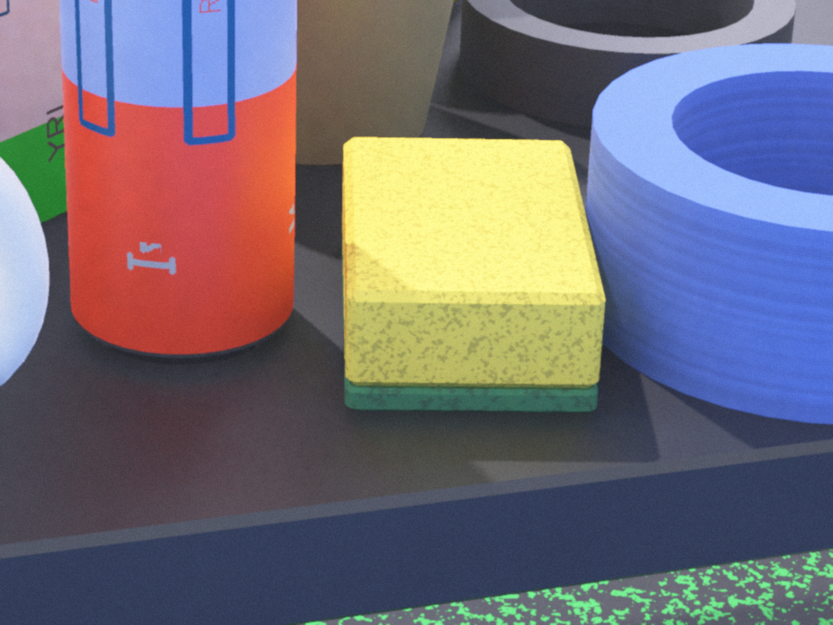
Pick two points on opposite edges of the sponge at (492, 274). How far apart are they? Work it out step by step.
Actual size: about 5.7 cm
Edges: (343, 273), (599, 276)
Apparent size = sqrt((599 - 343)^2 + (276 - 273)^2) = 256 px
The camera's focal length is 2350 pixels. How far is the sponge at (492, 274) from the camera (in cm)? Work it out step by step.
Depth = focal length * actual size / apparent size = 2350 * 5.7 / 256 = 52.3 cm
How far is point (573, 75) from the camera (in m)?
0.674
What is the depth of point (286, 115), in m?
0.532
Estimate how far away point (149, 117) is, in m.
0.513
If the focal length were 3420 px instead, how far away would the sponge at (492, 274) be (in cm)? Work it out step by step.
Depth = focal length * actual size / apparent size = 3420 * 5.7 / 256 = 76.1 cm
